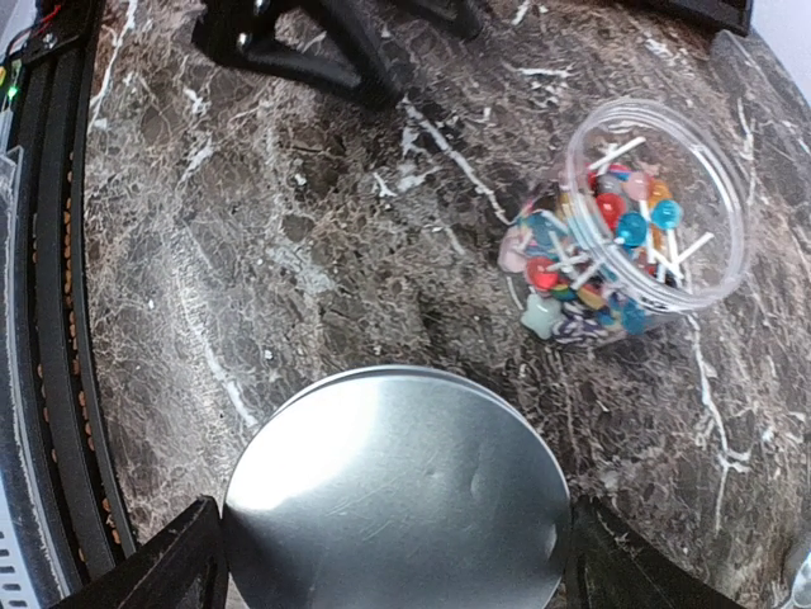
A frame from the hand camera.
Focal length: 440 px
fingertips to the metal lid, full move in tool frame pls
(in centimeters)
right 0.1 centimeters, then up 1.4 centimeters, then forward 0.1 centimeters
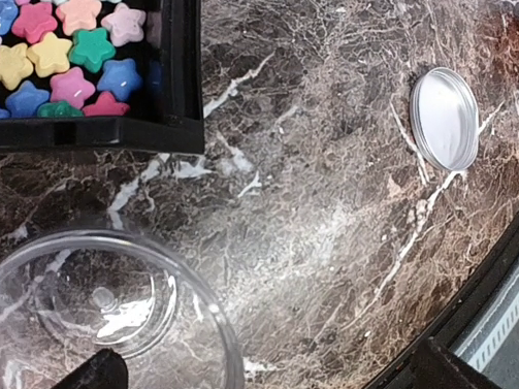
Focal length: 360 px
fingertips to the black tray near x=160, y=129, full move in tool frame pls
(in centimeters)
left 3.9 centimeters, then up 5.5 centimeters, then forward 5.7 centimeters
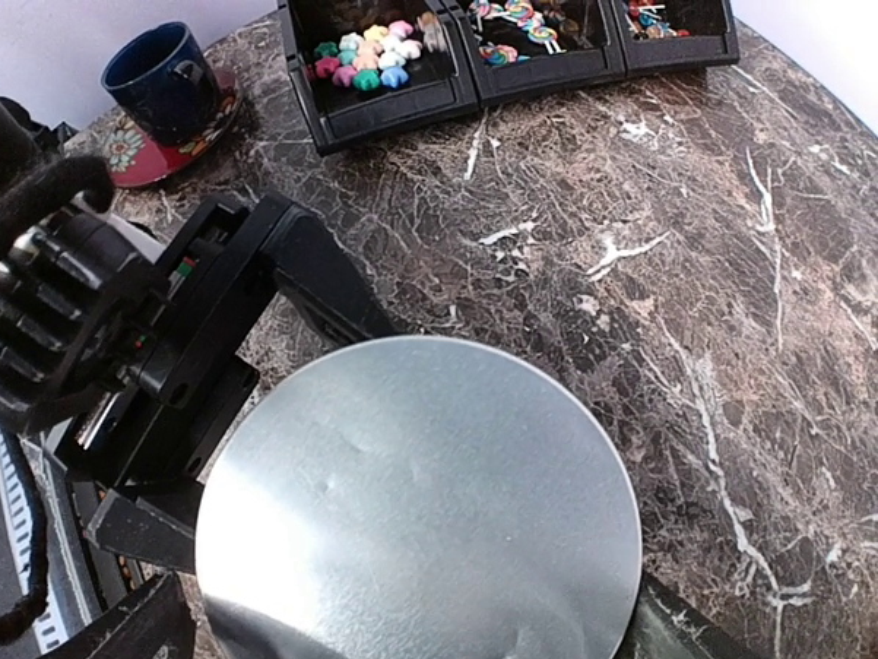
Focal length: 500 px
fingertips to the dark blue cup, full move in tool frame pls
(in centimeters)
left 19.1 centimeters, then up 14.0 centimeters, then forward 33.3 centimeters
